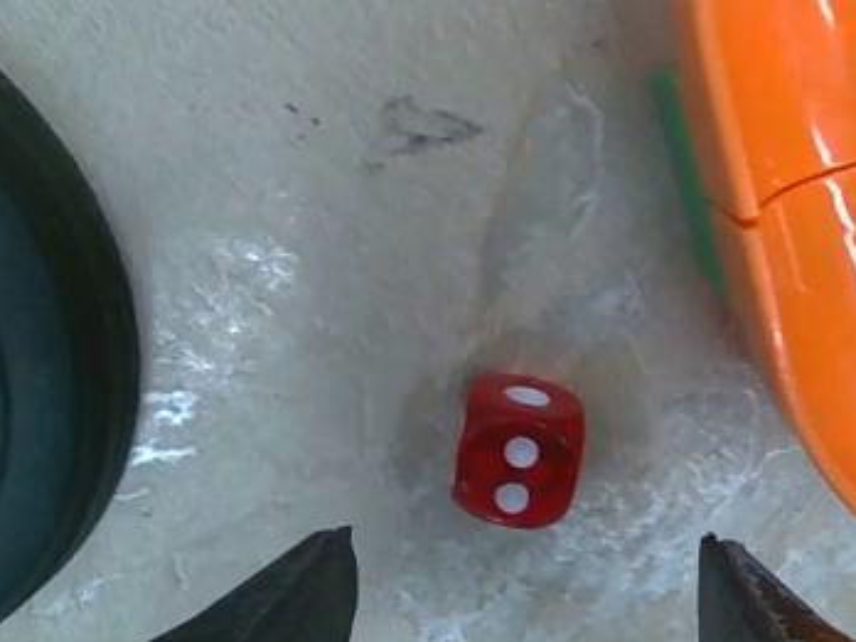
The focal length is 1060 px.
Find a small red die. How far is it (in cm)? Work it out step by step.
Pixel: (525, 416)
Endpoints: (506, 524), (533, 379)
Span in the image = √((533 − 506)² + (524 − 379)²) = 147 px
Real span ≈ 2.1 cm
Depth = focal length × real span ÷ span in the image = 1060 × 2.1 ÷ 147 = 15.1 cm
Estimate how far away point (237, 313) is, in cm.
15.6
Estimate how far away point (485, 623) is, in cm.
17.7
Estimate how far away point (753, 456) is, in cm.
17.0
